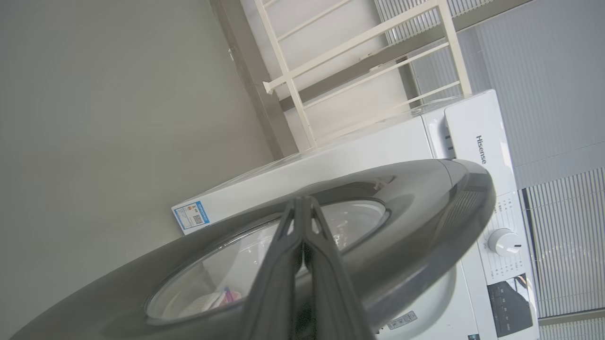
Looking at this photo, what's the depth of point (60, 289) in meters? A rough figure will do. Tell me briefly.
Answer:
The depth is 0.42 m.
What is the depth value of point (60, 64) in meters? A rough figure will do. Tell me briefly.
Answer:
About 0.53 m from the camera.
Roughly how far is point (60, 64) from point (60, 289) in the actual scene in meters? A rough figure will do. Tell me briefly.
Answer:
Estimated: 0.54 m.
